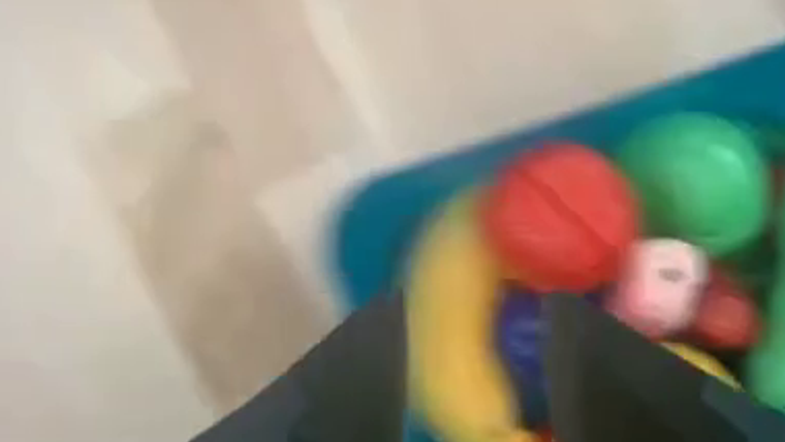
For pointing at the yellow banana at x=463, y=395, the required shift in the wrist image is down.
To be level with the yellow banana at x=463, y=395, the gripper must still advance 8 centimeters.
